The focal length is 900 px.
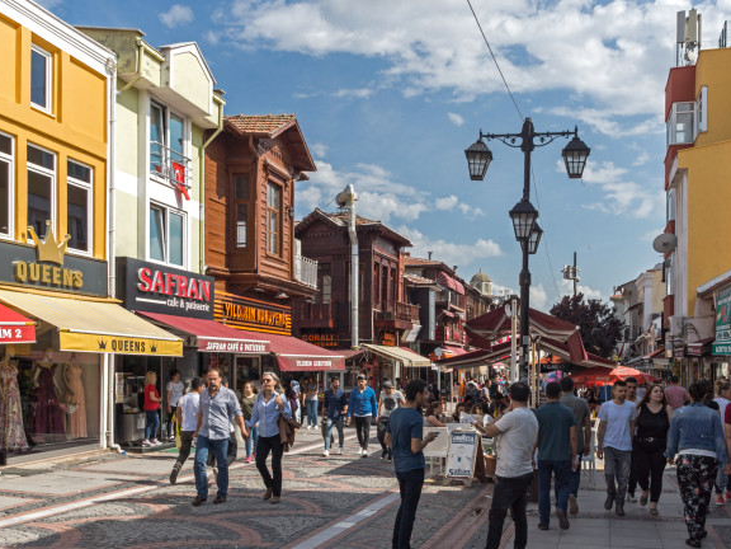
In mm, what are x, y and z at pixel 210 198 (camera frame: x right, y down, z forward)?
(-4316, -2096, 25072)

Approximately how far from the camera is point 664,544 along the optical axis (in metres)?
9.23

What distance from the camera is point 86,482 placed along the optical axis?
14.0 metres

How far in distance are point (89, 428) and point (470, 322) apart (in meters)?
7.95

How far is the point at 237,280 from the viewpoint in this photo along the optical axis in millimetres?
26052

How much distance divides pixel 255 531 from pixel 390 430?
2273 mm

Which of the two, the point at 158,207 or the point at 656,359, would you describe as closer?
the point at 158,207

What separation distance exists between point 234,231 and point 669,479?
14651mm

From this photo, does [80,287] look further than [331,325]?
No

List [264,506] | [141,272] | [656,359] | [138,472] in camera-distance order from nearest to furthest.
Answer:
[264,506] → [138,472] → [141,272] → [656,359]

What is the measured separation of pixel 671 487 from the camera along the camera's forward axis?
14.4 meters

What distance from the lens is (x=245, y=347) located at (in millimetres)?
22767

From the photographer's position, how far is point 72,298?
689 inches

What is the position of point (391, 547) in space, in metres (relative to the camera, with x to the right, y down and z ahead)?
(0.26, 2.75, 9.10)

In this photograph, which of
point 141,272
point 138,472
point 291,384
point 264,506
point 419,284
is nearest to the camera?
point 264,506

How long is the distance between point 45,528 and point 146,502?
6.77 ft

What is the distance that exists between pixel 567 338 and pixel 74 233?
32.4ft

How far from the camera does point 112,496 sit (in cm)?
1250

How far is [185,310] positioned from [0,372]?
23.6ft

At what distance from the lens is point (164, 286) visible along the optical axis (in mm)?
21011

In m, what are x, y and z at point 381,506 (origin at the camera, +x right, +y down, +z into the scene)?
(0.21, 3.04, 11.86)

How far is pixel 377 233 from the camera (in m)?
46.7

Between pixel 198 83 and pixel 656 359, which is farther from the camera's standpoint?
pixel 656 359
